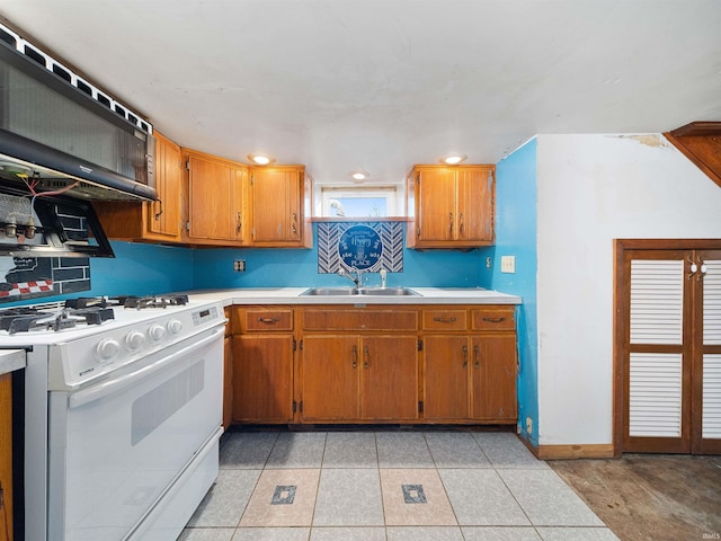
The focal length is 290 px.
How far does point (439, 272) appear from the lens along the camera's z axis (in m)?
2.70

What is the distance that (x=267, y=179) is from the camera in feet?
7.69

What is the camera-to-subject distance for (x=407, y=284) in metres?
2.71

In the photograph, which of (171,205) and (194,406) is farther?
(171,205)

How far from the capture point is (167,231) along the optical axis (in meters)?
1.86

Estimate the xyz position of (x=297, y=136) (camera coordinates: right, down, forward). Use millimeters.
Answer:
(-397, -847, 1821)

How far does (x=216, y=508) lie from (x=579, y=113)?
2719mm

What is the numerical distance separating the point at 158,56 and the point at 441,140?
1.51 metres

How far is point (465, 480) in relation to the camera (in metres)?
1.55

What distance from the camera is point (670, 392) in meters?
1.75

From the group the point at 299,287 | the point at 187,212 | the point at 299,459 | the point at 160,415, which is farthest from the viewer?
the point at 299,287

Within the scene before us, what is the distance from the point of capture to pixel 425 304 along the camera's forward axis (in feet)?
6.58

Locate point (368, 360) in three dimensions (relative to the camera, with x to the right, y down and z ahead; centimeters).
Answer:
(6, 62, 200)

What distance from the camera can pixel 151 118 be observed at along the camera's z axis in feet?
5.31

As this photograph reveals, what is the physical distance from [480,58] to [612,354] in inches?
72.3

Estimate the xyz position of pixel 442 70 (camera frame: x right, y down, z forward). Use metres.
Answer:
(0.34, -0.84, 1.21)

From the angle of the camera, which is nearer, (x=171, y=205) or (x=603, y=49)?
(x=603, y=49)

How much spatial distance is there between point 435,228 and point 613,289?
1.20 m

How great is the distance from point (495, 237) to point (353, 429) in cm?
182

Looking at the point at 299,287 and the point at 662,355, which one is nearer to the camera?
the point at 662,355

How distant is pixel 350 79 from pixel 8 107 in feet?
3.81

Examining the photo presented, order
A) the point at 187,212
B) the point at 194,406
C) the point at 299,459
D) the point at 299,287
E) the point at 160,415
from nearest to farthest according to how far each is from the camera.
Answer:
the point at 160,415
the point at 194,406
the point at 299,459
the point at 187,212
the point at 299,287

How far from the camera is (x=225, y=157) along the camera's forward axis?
2.17 m
